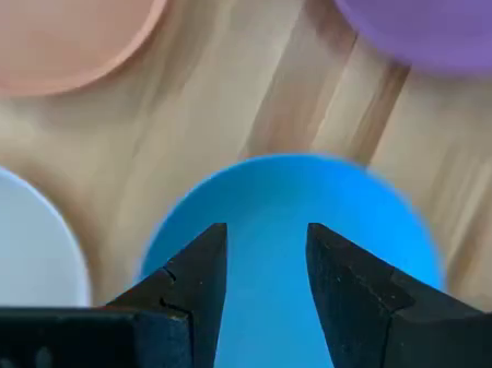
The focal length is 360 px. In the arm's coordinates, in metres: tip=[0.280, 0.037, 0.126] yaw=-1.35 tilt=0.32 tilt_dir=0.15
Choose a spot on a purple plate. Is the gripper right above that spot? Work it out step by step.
Purple plate: at (461, 26)
Going straight down, the gripper lands at: (250, 200)
Error right in the picture ~ 0.149 m
Error up in the picture ~ 0.122 m
Picture right, in the arm's axes = (cos(yaw), sin(yaw)) = (cos(-1.35), sin(-1.35)) = (0.219, -0.976)
Picture up, in the arm's axes = (-sin(yaw), cos(yaw)) = (0.976, 0.219)
Move = error right * picture right + error up * picture up = 0.149 * (0.219, -0.976) + 0.122 * (0.976, 0.219) = (0.152, -0.119) m
Goal = tip + move = (0.280, 0.037) + (0.152, -0.119) = (0.432, -0.082) m
Distance to move = sqrt(0.152**2 + (-0.119)**2) = 0.193 m
Lined up (within 0.02 m)? 0.193 >= 0.02, so no
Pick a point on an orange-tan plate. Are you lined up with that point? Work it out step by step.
Orange-tan plate: at (30, 36)
Going straight down, the gripper lands at: (250, 200)
Error right in the picture ~ -0.148 m
Error up in the picture ~ 0.110 m
Picture right, in the arm's axes = (cos(yaw), sin(yaw)) = (cos(-1.35), sin(-1.35)) = (0.219, -0.976)
Picture up, in the arm's axes = (-sin(yaw), cos(yaw)) = (0.976, 0.219)
Move = error right * picture right + error up * picture up = -0.148 * (0.219, -0.976) + 0.110 * (0.976, 0.219) = (0.075, 0.169) m
Goal = tip + move = (0.280, 0.037) + (0.075, 0.169) = (0.355, 0.206) m
Distance to move = sqrt(0.075**2 + 0.169**2) = 0.185 m
Lined up (within 0.02 m)? 0.185 >= 0.02, so no
